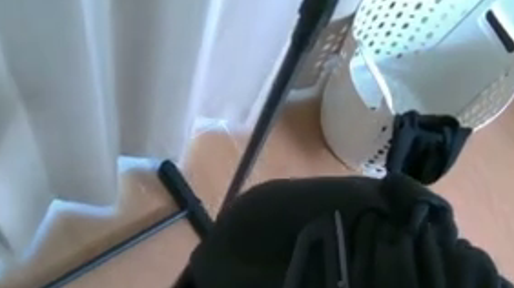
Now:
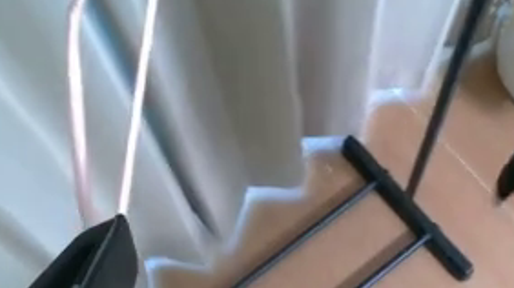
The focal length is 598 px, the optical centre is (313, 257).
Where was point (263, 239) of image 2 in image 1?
[61, 253]
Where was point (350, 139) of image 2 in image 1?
[167, 163]
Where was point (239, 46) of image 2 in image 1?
[42, 67]
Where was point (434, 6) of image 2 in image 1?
[261, 54]
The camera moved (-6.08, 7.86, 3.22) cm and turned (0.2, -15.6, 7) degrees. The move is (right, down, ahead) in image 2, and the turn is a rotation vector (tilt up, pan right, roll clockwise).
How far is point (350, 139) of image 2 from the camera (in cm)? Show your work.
In image 1: (167, 163)
Lens distortion: small
With the camera's turn undone = (167, 163) rotated by (-0.2, 15.6, -7) degrees = (322, 176)
Disparity in y = 176 - 139 = 37 px
Pixels from centre = 176 - 257 = -81 px
Depth = (focal length * move down - pixels from centre * move ahead) / disparity = (598 * 7.86 - (-81) * 3.22) / 37 = (4700.28 - (-260.82)) / 37 = 4961.1 / 37 = 134.1 cm
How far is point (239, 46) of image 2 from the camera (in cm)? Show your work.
In image 1: (42, 67)
Lens distortion: small
With the camera's turn undone = (42, 67) rotated by (-0.2, 15.6, -7) degrees = (202, 107)
Disparity in y = 107 - 46 = 61 px
Pixels from centre = 107 - 257 = -150 px
Depth = (focal length * move down - pixels from centre * move ahead) / disparity = (598 * 7.86 - (-150) * 3.22) / 61 = (4700.28 - (-483)) / 61 = 5183.28 / 61 = 85.0 cm
